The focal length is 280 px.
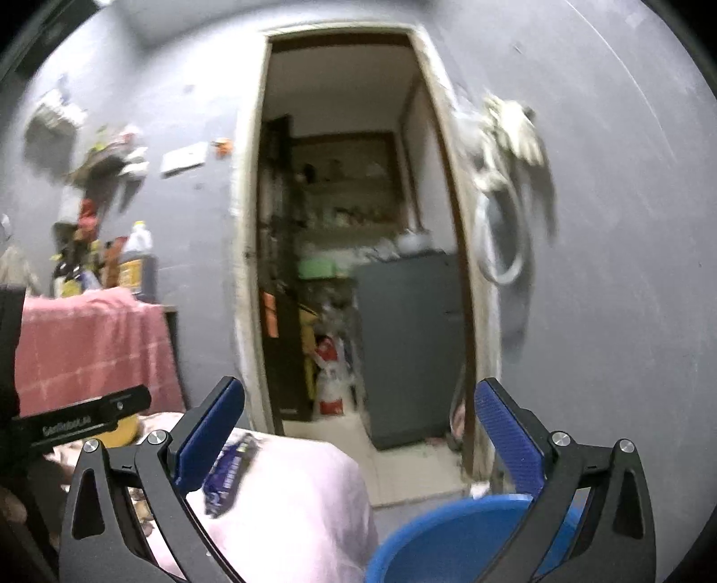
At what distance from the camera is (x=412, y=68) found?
1263 millimetres

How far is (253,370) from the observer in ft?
2.428

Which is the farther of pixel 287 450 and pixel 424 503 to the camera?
pixel 424 503

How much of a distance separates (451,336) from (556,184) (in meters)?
0.774

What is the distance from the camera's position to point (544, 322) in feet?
2.083

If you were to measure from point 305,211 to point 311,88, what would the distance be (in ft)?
3.107

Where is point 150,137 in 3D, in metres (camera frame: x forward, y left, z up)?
(0.720, 0.808, 0.636)

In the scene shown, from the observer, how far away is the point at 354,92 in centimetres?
153.4

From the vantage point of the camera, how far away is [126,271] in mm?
560

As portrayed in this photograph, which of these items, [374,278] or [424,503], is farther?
[374,278]

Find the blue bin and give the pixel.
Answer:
(448,538)

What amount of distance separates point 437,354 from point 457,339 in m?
0.111

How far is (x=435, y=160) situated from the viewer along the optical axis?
1.364 m

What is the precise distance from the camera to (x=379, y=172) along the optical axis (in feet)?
6.613

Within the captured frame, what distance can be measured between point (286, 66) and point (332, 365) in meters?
1.901

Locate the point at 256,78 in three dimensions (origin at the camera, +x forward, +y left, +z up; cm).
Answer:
(75.2, 37.6, 84.4)

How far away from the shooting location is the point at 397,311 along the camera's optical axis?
3.680 ft

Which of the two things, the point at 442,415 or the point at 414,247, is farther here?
the point at 414,247
